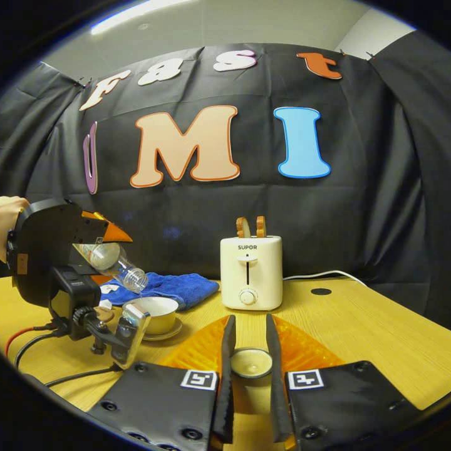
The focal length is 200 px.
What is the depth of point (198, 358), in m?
0.079
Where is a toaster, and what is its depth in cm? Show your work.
Location: (251, 273)
Edges: (220, 271), (282, 271)
Size in pixels = 282 - 220 = 62 px
Real size: about 12.7 cm
Distance from the camera = focal length * real size / size in pixels = 200 * 12.7 / 62 = 41.0 cm
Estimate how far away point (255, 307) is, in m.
0.375
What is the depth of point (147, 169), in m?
0.579
